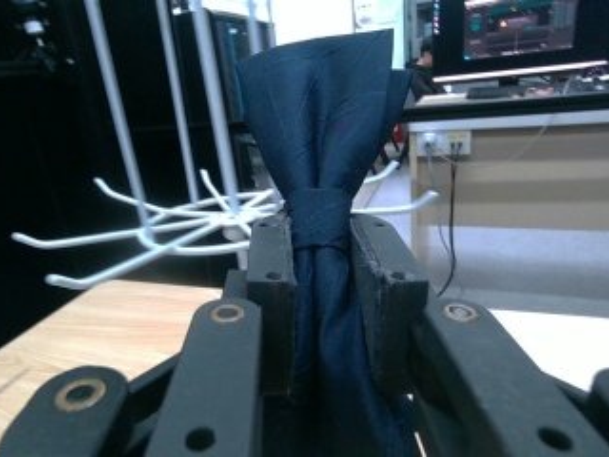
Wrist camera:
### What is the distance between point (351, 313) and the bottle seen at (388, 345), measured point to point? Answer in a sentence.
I can't find the bottle in this picture.

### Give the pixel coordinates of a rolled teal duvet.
I don't see the rolled teal duvet anywhere in the frame.

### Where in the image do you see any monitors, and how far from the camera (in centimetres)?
(541, 33), 158.9 cm

